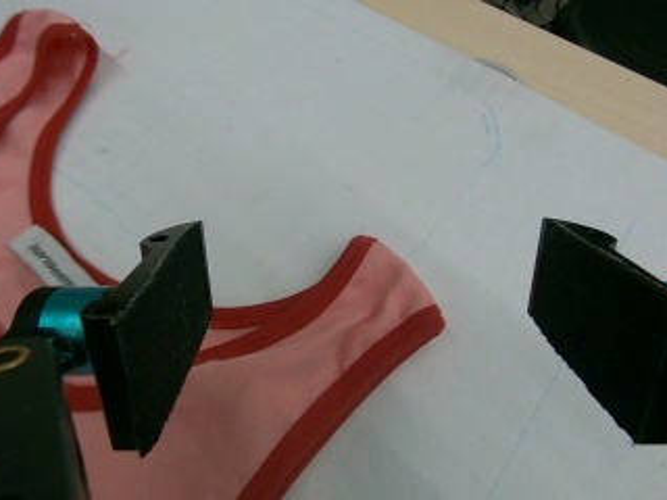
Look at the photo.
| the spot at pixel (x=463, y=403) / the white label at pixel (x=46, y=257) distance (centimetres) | 18.0 |
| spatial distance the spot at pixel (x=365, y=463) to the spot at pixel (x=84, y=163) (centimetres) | 18.5 |
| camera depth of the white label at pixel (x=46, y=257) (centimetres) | 19.0 |
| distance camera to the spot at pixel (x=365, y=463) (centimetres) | 15.6 |
